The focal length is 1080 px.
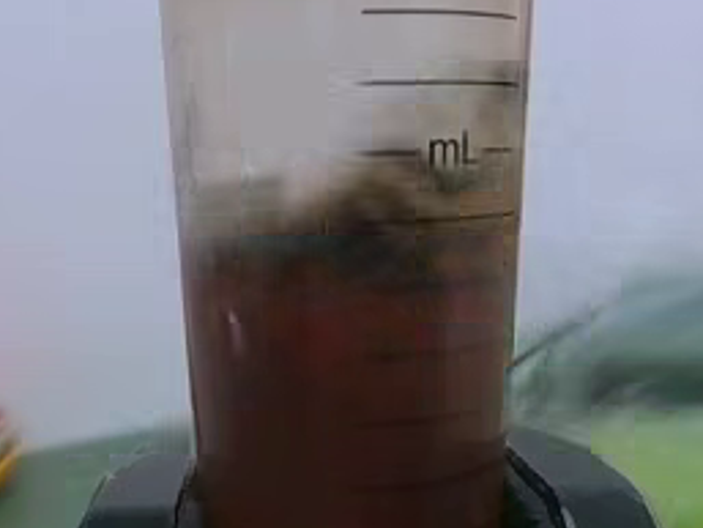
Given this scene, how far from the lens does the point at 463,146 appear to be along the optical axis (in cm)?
7.4

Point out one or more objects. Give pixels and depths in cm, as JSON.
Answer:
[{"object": "dark maroon tube", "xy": [351, 507], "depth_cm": 7.5}]

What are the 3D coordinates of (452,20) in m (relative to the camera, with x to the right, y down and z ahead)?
(0.006, -0.016, 0.073)

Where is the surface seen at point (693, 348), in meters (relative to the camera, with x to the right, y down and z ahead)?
(0.139, 0.036, 0.459)

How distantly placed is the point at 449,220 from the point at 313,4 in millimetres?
17

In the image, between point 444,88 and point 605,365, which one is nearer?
point 444,88

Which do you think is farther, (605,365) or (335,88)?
(605,365)

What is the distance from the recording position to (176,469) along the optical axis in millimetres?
84

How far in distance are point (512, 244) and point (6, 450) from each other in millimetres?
525

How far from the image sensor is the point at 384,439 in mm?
75

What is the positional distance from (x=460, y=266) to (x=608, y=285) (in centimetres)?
55.4

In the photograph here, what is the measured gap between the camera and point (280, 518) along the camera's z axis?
76 mm

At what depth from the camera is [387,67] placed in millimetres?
72

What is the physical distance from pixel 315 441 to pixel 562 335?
48.0 cm

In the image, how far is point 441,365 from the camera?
7.5 cm

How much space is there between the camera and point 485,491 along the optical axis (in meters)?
0.080

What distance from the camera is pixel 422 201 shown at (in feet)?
0.241

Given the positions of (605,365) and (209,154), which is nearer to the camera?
(209,154)
